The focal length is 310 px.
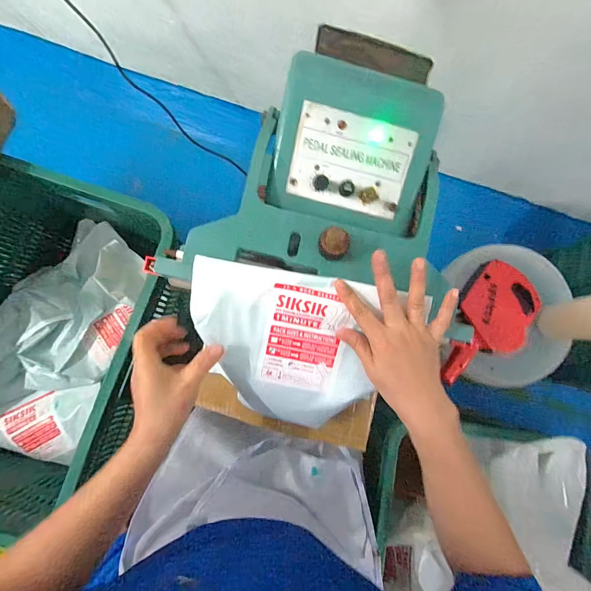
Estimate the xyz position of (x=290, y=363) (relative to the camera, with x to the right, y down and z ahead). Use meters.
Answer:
(-0.006, 0.083, 0.371)

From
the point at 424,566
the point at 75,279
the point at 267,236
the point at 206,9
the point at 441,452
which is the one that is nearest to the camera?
the point at 441,452

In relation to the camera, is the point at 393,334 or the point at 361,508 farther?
the point at 361,508

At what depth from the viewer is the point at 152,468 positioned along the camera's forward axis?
30.9cm

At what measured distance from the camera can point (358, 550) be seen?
415mm

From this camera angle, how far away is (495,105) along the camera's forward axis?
3.674ft

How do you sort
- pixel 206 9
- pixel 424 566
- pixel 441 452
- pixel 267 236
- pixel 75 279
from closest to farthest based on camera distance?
1. pixel 441 452
2. pixel 267 236
3. pixel 424 566
4. pixel 75 279
5. pixel 206 9

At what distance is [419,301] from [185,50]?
3.663 feet

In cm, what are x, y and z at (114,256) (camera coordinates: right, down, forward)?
(-33.0, -6.8, 59.9)

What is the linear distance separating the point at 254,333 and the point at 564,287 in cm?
59.5

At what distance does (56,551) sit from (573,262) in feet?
4.921

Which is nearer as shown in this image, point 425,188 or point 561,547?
point 425,188

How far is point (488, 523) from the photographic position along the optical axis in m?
0.279

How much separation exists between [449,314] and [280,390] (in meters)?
0.213

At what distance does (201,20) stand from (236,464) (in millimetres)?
1112

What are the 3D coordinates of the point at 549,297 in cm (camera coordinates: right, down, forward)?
(50.8, 0.5, 60.0)

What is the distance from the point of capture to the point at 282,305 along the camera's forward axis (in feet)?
1.125

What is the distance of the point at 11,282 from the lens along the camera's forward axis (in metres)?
0.662

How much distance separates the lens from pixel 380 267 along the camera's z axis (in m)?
0.313

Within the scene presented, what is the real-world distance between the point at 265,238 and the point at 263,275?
0.042m

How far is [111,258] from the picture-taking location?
23.47 inches

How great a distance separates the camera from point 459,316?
0.554 m

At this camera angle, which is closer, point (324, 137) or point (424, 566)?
point (324, 137)
